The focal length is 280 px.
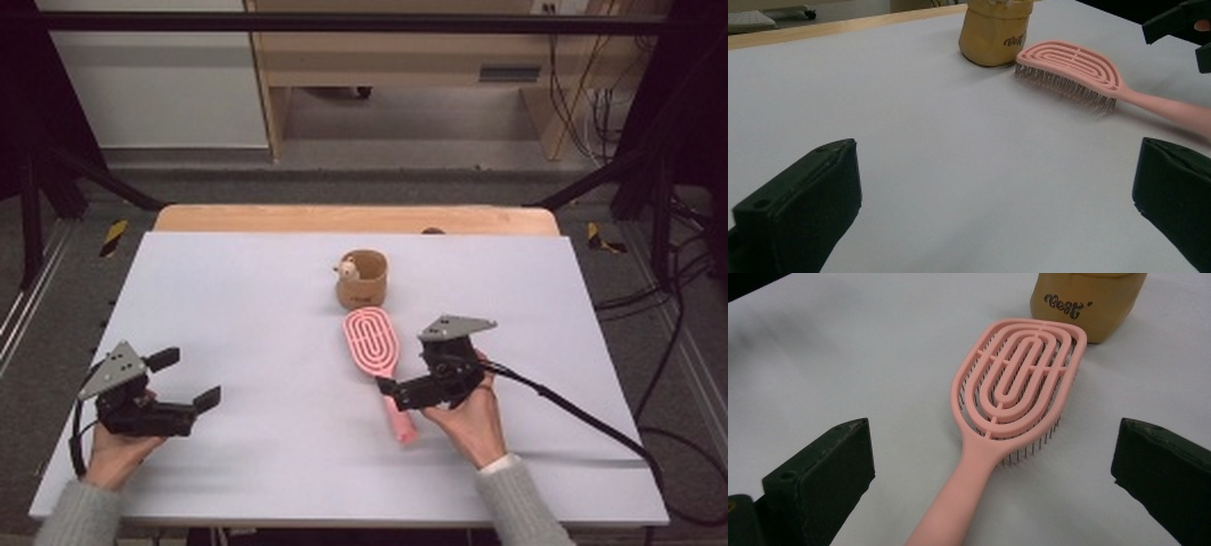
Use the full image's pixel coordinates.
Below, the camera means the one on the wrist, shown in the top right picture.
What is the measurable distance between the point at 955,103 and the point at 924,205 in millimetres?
124

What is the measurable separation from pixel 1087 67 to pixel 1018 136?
0.125m

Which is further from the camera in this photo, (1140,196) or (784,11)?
(784,11)

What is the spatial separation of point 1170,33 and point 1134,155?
15.9 centimetres

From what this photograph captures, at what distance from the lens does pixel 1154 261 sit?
0.177 m

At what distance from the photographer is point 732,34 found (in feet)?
5.050

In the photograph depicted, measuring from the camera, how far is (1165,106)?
0.904 ft

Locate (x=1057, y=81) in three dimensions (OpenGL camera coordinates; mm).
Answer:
(98, 61, -314)

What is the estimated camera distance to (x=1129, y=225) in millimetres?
195

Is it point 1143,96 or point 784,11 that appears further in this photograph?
point 784,11

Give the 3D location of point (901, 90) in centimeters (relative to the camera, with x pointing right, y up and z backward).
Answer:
(-7.1, 4.8, -28.7)

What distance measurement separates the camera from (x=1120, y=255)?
0.580 feet

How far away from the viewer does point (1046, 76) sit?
0.318 metres

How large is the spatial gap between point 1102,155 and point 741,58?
1.247 feet

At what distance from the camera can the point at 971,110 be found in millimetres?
275

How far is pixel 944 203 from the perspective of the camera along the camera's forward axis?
0.623 ft

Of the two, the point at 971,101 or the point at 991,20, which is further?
the point at 991,20
